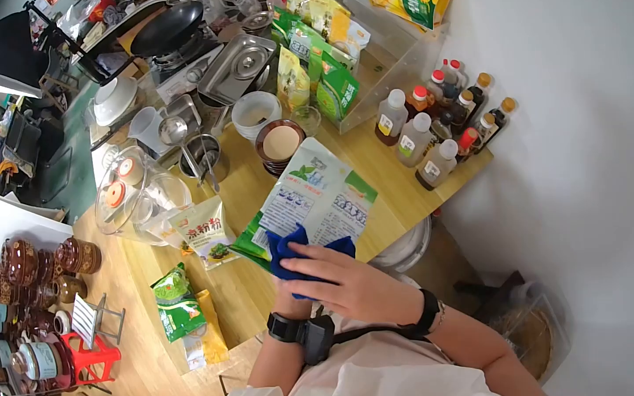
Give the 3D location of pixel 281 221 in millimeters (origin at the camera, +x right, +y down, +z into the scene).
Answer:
(-45, 30, 342)

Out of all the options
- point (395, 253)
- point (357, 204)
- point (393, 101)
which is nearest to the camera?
point (357, 204)

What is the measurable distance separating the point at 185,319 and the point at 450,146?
2.603 ft

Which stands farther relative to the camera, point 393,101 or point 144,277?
point 144,277

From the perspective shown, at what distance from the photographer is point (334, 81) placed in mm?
667

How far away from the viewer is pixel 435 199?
0.716m

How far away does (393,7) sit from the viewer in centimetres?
59.8

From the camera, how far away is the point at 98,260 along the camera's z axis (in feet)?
5.125

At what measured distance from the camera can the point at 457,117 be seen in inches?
25.30

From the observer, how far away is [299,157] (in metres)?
0.401

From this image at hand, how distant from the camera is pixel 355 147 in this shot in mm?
788

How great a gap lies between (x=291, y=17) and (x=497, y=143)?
772 millimetres

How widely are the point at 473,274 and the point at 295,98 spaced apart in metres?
1.226

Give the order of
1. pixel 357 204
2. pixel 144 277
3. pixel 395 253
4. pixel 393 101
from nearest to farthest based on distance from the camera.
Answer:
pixel 357 204, pixel 393 101, pixel 144 277, pixel 395 253

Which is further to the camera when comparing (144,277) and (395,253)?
(395,253)

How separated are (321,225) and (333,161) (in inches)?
4.53

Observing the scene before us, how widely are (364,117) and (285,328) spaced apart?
0.635 metres

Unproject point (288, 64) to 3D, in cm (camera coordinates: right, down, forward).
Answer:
(-8.1, -39.2, 72.1)

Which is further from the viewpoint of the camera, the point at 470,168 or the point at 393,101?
the point at 470,168

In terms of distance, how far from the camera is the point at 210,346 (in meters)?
0.607

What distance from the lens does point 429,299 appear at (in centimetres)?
30.3

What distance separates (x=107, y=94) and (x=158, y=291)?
0.784 m

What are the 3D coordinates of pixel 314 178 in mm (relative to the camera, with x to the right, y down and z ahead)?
(-4, -27, 379)
